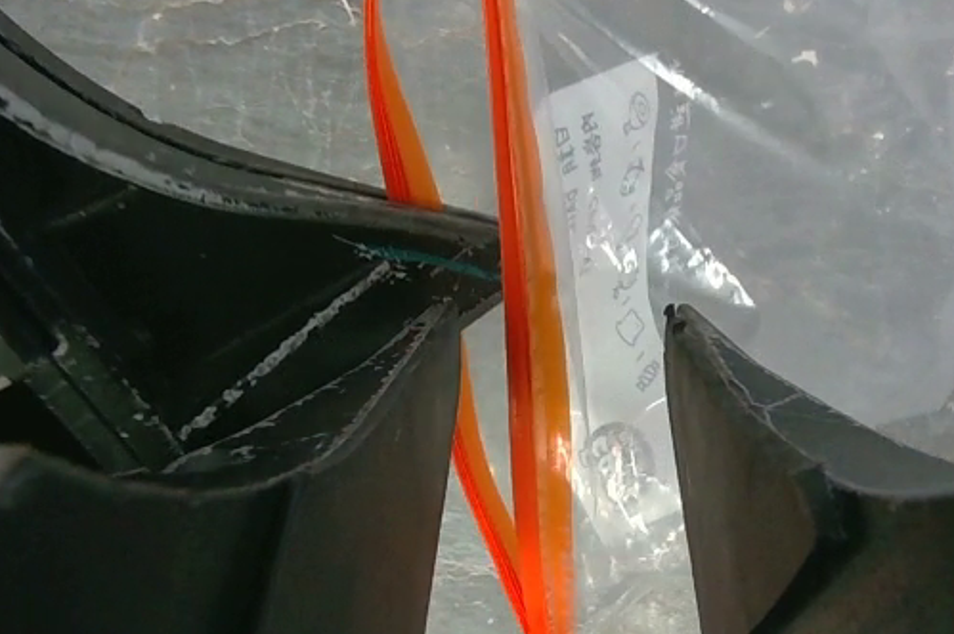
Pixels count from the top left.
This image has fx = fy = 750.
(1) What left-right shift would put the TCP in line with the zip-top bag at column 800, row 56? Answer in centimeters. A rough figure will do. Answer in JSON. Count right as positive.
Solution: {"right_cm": 10}
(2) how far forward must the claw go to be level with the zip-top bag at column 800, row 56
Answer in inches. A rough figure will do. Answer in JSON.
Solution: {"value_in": 7}
